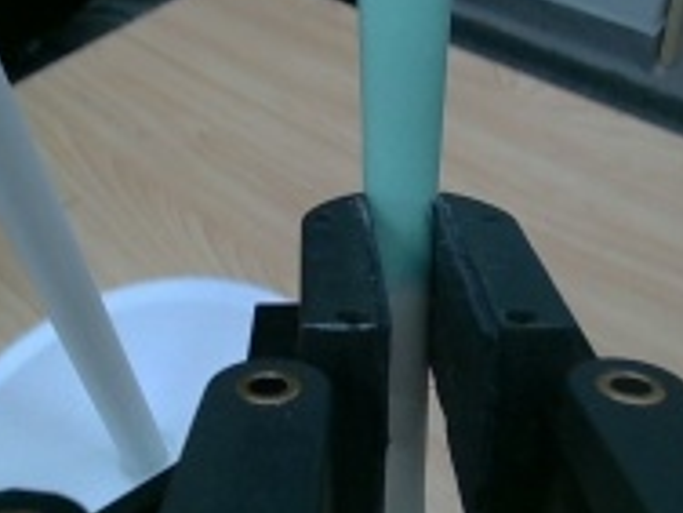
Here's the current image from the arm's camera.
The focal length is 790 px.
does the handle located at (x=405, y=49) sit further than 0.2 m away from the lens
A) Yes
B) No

B) No

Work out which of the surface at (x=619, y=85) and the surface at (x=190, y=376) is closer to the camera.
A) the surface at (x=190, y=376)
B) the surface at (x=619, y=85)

A) the surface at (x=190, y=376)

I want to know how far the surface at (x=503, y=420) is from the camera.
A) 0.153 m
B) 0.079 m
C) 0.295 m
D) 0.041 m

B) 0.079 m

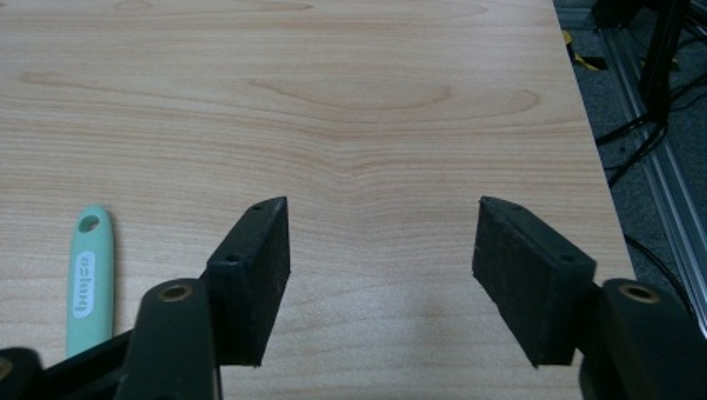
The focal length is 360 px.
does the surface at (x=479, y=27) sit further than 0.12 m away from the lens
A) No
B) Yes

B) Yes

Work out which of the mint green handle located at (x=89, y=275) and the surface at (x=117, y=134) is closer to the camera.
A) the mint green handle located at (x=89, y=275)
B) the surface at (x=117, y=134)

A) the mint green handle located at (x=89, y=275)

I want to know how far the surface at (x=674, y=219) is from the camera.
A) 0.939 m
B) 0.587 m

B) 0.587 m

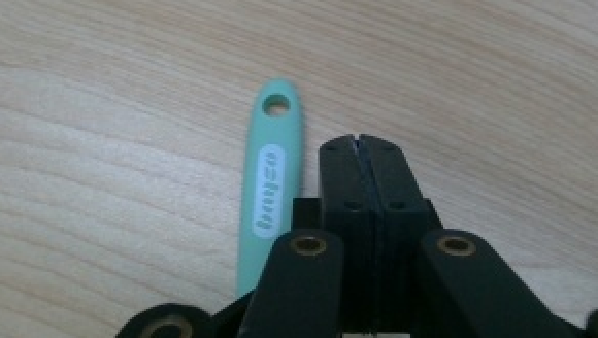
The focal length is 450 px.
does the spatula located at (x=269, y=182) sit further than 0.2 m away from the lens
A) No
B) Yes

A) No

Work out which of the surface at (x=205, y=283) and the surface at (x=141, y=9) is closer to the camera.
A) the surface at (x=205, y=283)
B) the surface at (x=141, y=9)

A) the surface at (x=205, y=283)

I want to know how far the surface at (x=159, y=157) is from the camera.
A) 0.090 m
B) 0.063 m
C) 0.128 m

C) 0.128 m

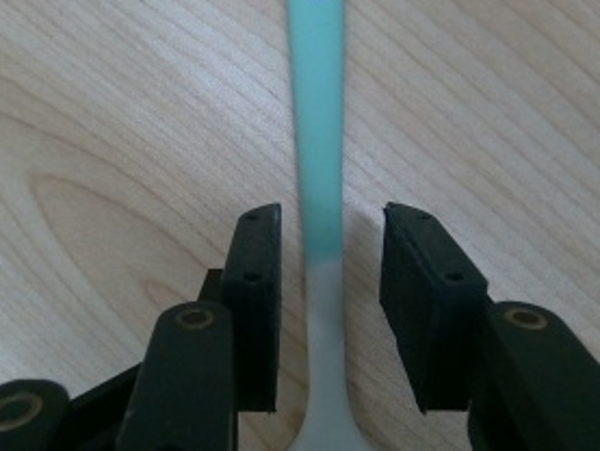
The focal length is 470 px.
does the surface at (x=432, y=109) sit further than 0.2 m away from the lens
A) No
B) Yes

A) No

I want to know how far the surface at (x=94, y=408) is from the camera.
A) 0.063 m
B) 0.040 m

A) 0.063 m

